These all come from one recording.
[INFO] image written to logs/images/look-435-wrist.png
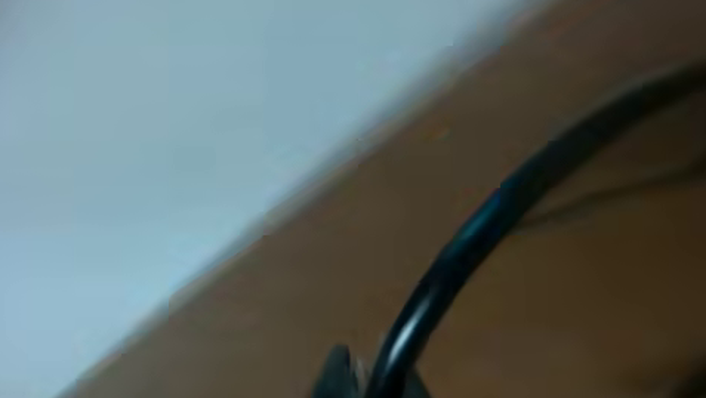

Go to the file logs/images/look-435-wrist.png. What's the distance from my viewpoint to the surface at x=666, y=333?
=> 28.9 cm
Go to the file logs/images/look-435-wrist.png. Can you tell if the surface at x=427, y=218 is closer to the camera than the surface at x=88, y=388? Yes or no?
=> Yes
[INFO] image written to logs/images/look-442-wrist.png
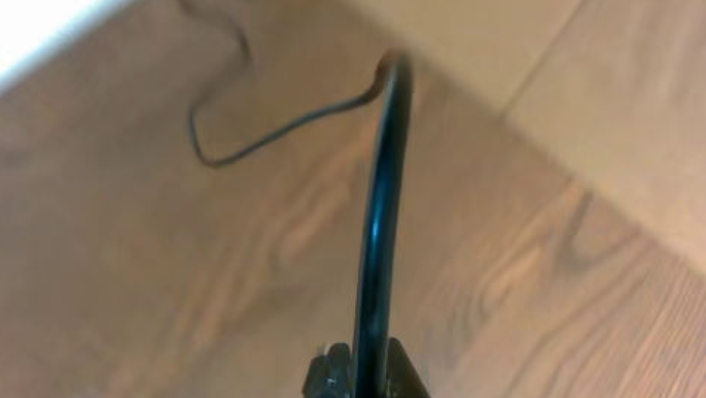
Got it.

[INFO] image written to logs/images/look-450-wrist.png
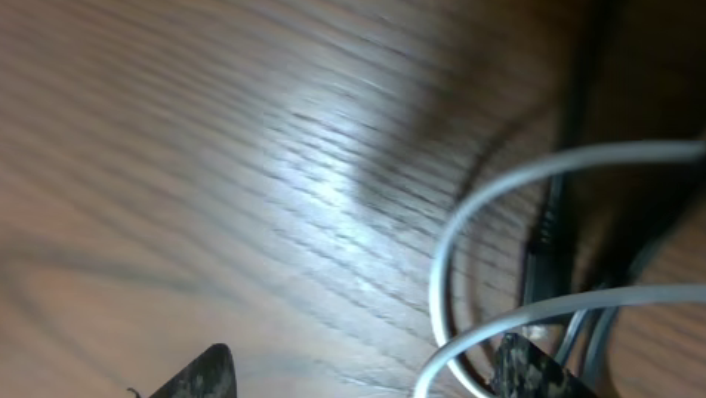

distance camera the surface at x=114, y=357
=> 18.3 cm
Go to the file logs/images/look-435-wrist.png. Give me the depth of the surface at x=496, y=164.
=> 42.1 cm
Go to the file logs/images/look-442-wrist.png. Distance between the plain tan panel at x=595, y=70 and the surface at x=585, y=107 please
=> 4.2 cm
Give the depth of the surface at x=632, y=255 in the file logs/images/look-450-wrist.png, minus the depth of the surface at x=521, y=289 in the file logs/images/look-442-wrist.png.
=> -35.6 cm
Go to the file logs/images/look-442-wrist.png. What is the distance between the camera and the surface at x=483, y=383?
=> 43.0 cm
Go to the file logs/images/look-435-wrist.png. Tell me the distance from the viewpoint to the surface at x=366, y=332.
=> 44.8 cm
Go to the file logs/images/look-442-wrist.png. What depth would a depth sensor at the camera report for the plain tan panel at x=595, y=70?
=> 41.8 cm
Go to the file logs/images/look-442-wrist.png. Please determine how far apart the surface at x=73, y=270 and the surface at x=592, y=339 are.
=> 49.0 cm
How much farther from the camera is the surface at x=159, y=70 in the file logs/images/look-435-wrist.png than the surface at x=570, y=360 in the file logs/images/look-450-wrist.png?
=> 33.5 cm
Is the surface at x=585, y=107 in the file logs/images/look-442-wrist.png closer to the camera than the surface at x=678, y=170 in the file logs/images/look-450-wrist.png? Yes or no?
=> No
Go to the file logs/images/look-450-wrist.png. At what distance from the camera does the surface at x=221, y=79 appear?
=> 12.2 cm
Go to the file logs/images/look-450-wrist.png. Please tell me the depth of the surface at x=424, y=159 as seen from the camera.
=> 11.5 cm
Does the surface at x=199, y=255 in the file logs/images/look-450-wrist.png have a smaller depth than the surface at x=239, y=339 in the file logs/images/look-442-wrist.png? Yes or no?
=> Yes
